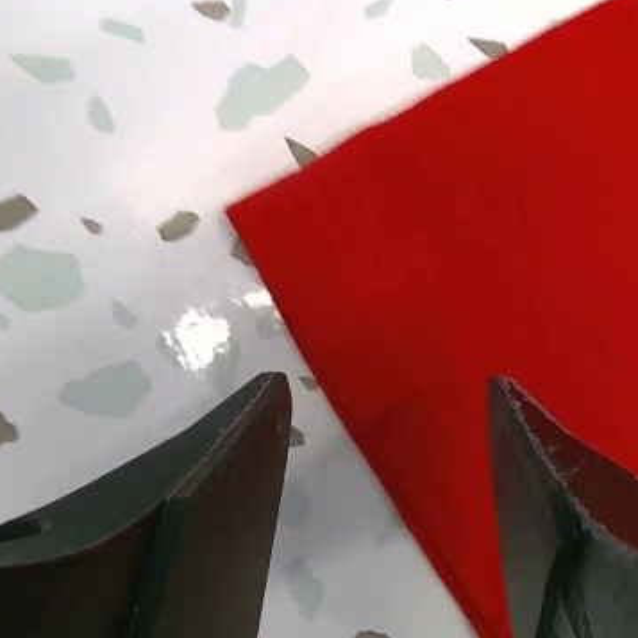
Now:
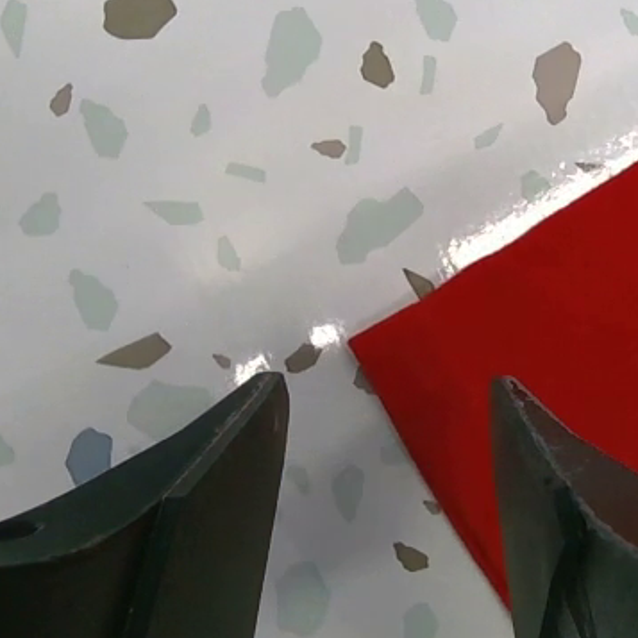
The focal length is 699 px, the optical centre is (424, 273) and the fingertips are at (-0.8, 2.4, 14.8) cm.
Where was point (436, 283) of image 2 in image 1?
[320, 153]
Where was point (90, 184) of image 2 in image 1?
out of view
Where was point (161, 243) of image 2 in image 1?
[28, 101]
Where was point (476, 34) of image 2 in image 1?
out of view
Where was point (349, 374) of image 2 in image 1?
[226, 244]
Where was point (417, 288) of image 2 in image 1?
[299, 157]
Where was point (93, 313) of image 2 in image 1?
out of view
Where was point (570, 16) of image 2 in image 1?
out of view
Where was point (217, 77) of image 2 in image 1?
out of view
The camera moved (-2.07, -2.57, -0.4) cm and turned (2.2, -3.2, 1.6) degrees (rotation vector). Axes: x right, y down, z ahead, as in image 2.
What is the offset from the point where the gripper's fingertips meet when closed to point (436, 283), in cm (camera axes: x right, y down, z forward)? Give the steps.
Same point in image 1: (320, 153)
Lens distortion: small
Without the rotation = (320, 153) rotated by (-2.2, 3.2, -1.6) degrees = (357, 184)
Disparity in y = 184 - 283 = -99 px
Pixels from centre = 184 - 273 = -89 px
Depth = (focal length · move down - pixels from centre · move ahead) / disparity = (699 · (-2.57) - (-89) · (-0.4)) / (-99) = (-1796.43 - 35.6) / (-99) = -1832.03 / (-99) = 18.5 cm
Right of the camera = (x - centre x) · depth / focal length = (436 - 424) · 18.5 / 699 = 0.3 cm
Down from the camera = (y - centre y) · depth / focal length = (283 - 273) · 18.5 / 699 = 0.3 cm
From the fingertips = (right, down, depth) - fingertips = (0.3, 0.3, 18.5) - (-0.8, 2.4, 14.8) = (1.1, -2.1, 3.7) cm
Between the fingers? no
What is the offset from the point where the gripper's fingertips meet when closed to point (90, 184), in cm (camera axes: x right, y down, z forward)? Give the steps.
Same point in image 1: out of view, so can't triangulate
Estimated depth ≈ 18.1 cm
Right of the camera = (x - centre x) · depth / focal length = (90 - 424) · 18.1 / 699 = -8.6 cm
Down from the camera = (y - centre y) · depth / focal length = (184 - 273) · 18.1 / 699 = -2.3 cm
From the fingertips = (right, down, depth) - fingertips = (-8.6, -2.3, 18.1) - (-0.8, 2.4, 14.8) = (-7.8, -4.7, 3.3) cm
Between the fingers? no
